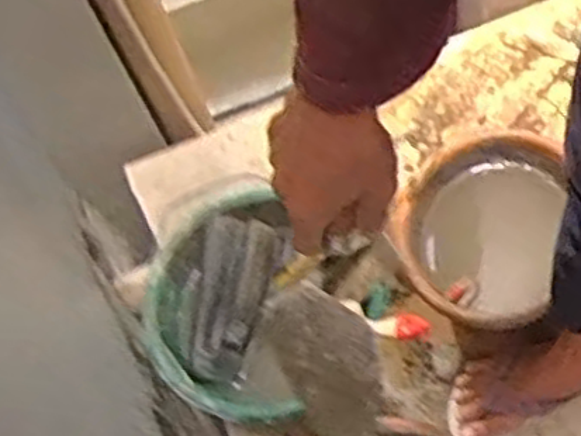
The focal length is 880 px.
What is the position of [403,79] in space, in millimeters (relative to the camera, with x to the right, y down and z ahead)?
(67, -82, 521)

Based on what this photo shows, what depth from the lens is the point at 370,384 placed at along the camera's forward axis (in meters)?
0.613

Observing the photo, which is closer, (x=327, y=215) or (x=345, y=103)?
(x=345, y=103)

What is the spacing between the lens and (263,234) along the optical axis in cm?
101.1

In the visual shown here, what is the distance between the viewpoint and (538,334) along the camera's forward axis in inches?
40.74

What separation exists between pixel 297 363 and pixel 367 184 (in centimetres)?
14.7

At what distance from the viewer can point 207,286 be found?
99.6 centimetres

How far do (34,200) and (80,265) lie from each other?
0.119 metres

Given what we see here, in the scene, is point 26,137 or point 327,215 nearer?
point 327,215

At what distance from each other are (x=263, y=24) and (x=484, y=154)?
1400mm

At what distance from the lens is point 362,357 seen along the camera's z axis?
59.1 cm

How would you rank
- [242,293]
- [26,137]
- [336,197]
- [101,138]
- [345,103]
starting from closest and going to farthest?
[345,103], [336,197], [242,293], [26,137], [101,138]

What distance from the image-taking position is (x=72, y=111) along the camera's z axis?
116.8cm

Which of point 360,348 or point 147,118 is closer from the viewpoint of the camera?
point 360,348

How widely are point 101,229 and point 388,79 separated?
80.2 cm

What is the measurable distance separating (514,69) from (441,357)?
445 millimetres

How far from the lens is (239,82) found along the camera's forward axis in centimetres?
236.8

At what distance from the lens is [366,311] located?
0.977m

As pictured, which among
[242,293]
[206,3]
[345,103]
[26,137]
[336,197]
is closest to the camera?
[345,103]

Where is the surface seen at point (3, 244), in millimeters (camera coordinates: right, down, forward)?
(-335, 33, 1102)

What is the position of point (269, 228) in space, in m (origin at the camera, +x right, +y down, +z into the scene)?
(-0.022, 0.013, 1.014)

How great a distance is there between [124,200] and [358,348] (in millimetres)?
740

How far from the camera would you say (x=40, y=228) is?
1.147 metres
